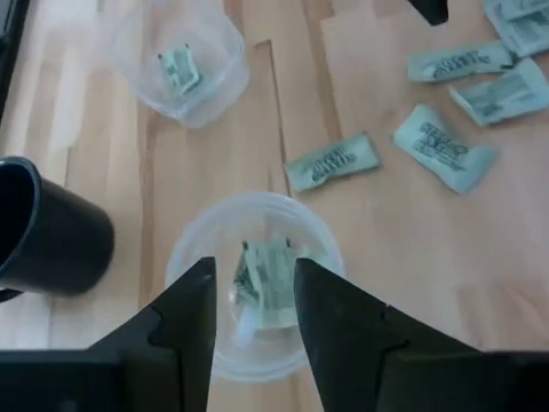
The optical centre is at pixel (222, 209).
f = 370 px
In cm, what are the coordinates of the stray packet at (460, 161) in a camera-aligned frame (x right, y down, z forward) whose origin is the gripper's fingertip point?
13.7, -4.8, 11.8

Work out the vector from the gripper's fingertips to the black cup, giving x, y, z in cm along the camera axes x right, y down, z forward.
-13.9, -0.2, 13.5

